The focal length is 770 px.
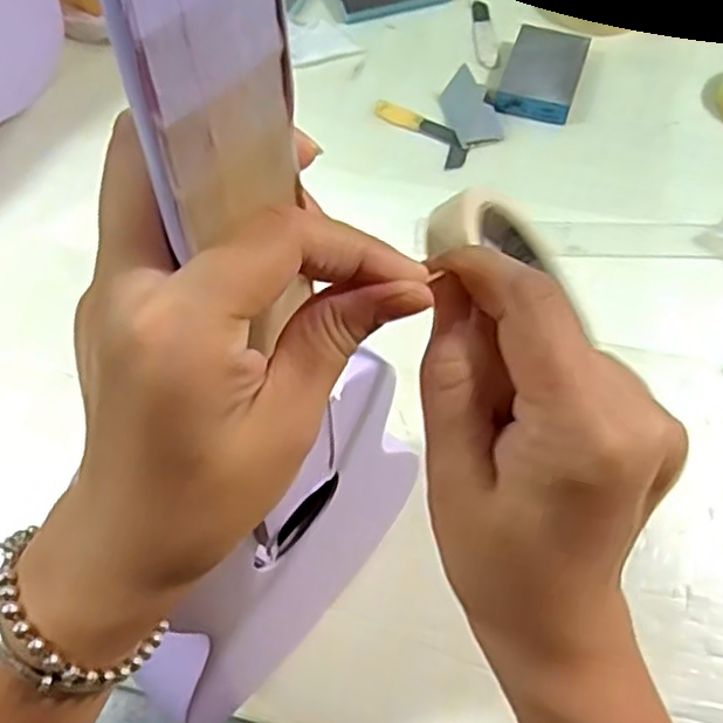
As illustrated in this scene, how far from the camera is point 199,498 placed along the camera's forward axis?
19.3 cm

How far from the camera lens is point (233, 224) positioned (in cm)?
18.5

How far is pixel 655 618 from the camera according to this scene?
20.63 inches

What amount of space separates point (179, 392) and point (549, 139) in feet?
2.04

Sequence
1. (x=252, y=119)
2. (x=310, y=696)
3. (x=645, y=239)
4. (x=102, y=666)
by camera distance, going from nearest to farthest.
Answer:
(x=252, y=119)
(x=102, y=666)
(x=310, y=696)
(x=645, y=239)

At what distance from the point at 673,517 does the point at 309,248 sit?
1.477ft

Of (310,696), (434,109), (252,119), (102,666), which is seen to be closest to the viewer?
(252,119)

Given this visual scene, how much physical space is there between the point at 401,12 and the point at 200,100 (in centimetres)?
71.8

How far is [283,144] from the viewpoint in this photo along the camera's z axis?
0.19m

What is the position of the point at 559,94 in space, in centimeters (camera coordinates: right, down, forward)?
(18.6, -25.1, 72.4)

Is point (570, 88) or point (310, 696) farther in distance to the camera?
point (570, 88)

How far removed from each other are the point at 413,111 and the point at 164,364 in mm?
618

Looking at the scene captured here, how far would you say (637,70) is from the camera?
76.4 centimetres

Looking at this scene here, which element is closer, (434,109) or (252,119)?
(252,119)

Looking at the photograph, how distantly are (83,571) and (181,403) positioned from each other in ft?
0.22

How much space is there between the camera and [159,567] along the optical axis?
0.665 feet

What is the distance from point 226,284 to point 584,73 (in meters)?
0.69

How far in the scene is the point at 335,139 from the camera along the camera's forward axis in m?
0.71

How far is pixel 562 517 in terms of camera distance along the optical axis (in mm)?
202

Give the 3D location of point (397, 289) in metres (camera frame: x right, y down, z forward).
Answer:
(0.009, -0.019, 0.201)

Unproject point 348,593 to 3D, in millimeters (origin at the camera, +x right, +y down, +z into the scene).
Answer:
(-9, 161, 536)

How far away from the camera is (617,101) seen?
2.426 ft

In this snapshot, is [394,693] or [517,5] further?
[517,5]
